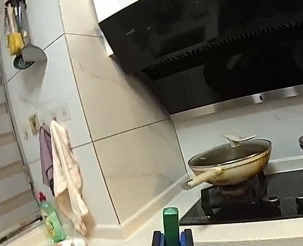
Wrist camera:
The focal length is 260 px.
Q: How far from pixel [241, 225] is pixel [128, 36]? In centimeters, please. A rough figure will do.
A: 77 cm
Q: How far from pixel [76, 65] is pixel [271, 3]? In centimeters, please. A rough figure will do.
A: 67 cm
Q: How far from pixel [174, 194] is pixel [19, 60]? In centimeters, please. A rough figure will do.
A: 87 cm
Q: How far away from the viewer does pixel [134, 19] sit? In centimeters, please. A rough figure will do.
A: 91 cm
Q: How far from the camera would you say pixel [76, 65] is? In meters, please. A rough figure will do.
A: 0.88 m
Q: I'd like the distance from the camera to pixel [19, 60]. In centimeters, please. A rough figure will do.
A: 89 cm
